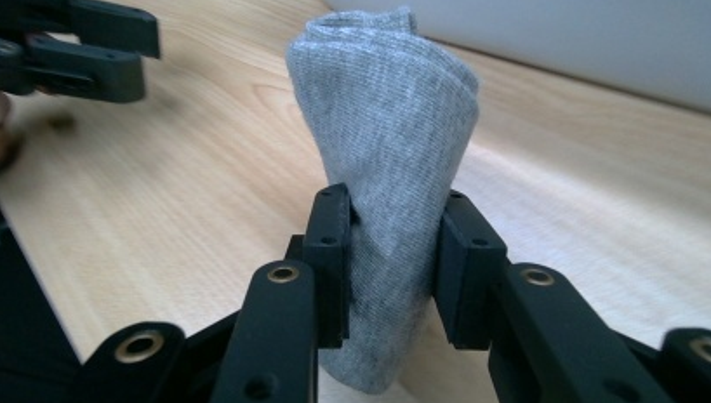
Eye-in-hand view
the folded grey sock at (385, 158) camera distance (cm): 7.9
larger camera distance the spot at (578, 242) or the spot at (86, 23): spot at (86, 23)
the spot at (197, 66) farther than the spot at (534, 40) by (cm): 8.2
